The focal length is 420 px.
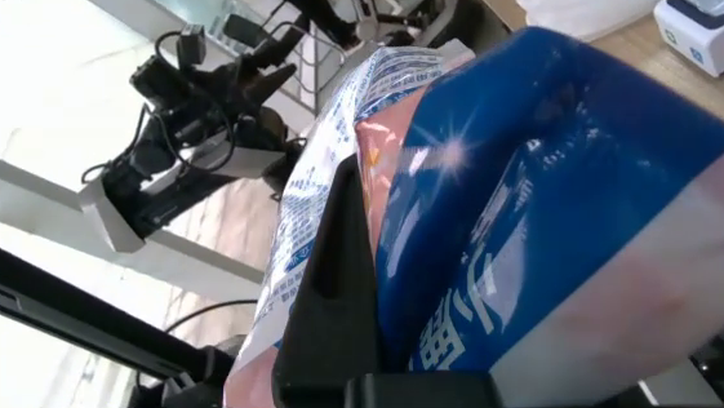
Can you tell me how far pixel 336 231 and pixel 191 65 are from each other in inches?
20.79

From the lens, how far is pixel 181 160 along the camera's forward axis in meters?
0.579

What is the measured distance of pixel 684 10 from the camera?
414 mm

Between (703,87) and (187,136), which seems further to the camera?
(187,136)

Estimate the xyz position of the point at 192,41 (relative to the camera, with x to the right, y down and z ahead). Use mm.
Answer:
(-213, -205, 519)

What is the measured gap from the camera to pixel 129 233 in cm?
63.6

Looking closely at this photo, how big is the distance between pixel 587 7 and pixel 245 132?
46.6 cm

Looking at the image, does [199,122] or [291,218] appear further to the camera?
[199,122]

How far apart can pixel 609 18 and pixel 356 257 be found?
1.908 ft

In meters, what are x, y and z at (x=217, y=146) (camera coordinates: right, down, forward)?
(-0.198, -0.079, 0.573)

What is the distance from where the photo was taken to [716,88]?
0.412 meters

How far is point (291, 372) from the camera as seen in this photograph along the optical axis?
0.068m

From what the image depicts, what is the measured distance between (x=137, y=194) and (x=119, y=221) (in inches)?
2.01

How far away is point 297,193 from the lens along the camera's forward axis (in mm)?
147

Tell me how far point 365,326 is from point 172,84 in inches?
21.53

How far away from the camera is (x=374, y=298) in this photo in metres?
0.079

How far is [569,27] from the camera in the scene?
54.2 cm

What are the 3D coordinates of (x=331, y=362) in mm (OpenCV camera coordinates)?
(-5, 26, 69)

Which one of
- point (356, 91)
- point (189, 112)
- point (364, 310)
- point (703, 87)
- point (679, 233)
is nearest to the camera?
point (679, 233)

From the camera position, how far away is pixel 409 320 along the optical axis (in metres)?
0.075

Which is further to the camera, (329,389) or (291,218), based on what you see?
(291,218)

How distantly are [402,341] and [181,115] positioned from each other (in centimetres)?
55.5

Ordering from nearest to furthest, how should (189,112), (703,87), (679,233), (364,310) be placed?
(679,233)
(364,310)
(703,87)
(189,112)
